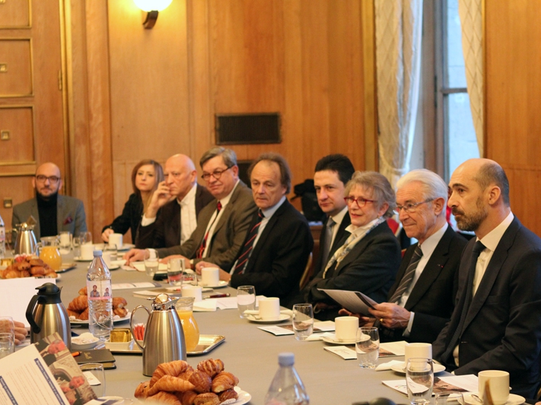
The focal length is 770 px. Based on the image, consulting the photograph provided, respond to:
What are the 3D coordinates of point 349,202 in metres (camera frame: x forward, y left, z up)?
(3.92, -0.40, 0.00)

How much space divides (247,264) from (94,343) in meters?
2.12

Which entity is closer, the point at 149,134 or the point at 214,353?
the point at 214,353

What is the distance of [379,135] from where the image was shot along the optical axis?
6.69 meters

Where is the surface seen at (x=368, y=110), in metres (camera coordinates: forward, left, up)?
(6.78, -0.87, 0.81)

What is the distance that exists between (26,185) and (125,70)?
4.47 ft

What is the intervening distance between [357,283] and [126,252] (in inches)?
79.0

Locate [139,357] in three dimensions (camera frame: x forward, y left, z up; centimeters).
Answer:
(248, 42, -50)

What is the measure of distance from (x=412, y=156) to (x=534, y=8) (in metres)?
2.23

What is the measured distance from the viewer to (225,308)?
11.0 ft

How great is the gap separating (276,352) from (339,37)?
491cm

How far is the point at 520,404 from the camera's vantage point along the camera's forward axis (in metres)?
1.94

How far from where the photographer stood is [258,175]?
4666mm

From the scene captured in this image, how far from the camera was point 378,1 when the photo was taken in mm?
6477

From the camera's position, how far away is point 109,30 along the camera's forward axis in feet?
22.3

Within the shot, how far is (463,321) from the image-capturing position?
2855 millimetres

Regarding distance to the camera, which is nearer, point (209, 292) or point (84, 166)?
point (209, 292)

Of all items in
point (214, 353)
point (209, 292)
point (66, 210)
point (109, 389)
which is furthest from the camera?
point (66, 210)

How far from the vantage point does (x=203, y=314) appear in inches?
126

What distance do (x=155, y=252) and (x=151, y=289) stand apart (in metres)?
1.36

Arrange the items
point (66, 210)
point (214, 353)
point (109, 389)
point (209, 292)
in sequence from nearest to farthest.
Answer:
point (109, 389) < point (214, 353) < point (209, 292) < point (66, 210)

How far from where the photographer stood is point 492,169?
2.92m

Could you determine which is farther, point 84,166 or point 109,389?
point 84,166
